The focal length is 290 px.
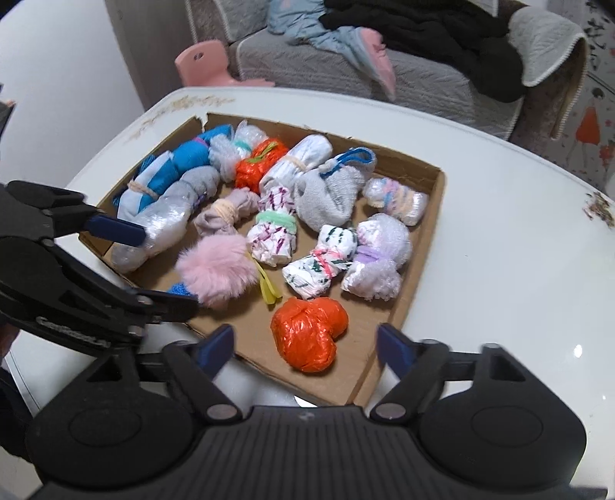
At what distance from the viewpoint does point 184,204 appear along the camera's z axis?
0.231m

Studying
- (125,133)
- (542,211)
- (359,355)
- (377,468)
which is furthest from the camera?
(125,133)

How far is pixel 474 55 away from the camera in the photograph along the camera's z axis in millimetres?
620

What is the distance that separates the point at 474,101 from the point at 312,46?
0.579m

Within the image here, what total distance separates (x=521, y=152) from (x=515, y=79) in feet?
1.783

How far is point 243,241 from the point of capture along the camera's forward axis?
19.3 centimetres

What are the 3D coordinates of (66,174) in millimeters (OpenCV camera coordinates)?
(-1033, -354, 869)

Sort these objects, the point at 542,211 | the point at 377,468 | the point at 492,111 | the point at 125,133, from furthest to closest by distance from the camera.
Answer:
the point at 492,111 > the point at 125,133 > the point at 542,211 > the point at 377,468

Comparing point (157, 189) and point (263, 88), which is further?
point (263, 88)

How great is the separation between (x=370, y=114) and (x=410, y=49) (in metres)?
0.639

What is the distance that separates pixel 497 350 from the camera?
2.94 inches

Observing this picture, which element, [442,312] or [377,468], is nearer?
[377,468]

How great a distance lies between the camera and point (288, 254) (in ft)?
0.696

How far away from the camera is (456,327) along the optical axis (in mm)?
186

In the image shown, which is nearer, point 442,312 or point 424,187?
point 442,312

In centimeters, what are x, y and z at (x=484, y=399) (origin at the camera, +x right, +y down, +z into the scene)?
(4.3, 3.4, 5.2)

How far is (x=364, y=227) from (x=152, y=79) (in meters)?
1.437

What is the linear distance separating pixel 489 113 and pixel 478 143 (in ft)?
2.053

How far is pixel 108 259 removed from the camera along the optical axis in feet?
0.770

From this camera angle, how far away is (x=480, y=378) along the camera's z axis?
64 millimetres

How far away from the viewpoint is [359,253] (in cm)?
19.7

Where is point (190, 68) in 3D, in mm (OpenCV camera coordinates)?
(-392, -645, 760)

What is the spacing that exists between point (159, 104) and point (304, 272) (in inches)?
19.36
